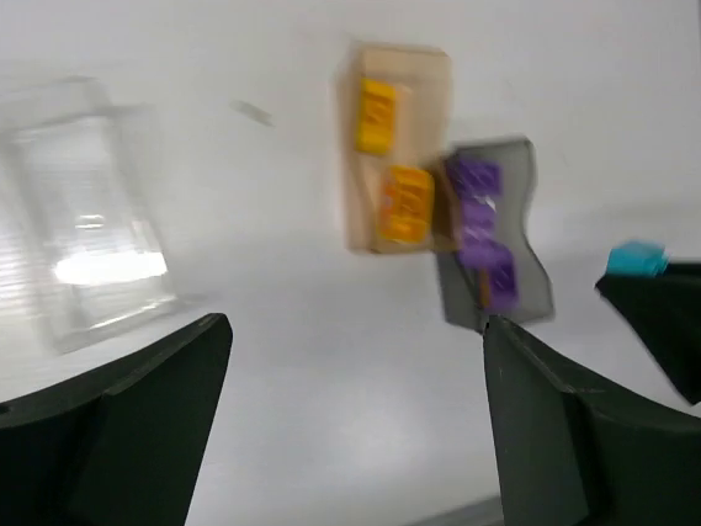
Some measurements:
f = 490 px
Q: is point (669, 27) more distant from the lens than point (675, 387)
A: No B: Yes
A: B
Q: hey which is further back, point (118, 387) or point (216, 68)
A: point (118, 387) B: point (216, 68)
A: B
Q: Find the distance between point (109, 26) and the camera.
A: 0.371m B: 0.241m
A: A
Q: Is point (487, 275) at less than 0.32m from the camera?
A: No B: Yes
A: A
